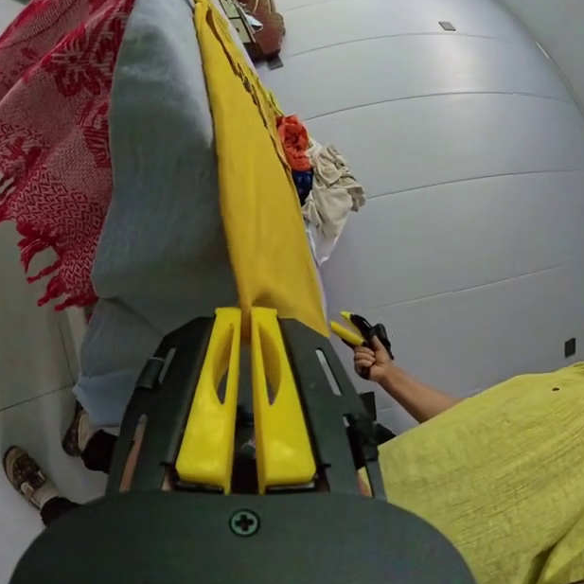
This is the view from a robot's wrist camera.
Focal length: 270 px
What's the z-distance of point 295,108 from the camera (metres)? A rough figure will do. 1.59 m
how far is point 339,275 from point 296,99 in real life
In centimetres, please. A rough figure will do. 122 cm
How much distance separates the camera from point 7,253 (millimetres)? 573 mm
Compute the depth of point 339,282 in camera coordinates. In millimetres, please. 1616 mm
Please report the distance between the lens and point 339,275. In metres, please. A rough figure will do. 1.61 m
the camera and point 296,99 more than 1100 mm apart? Yes
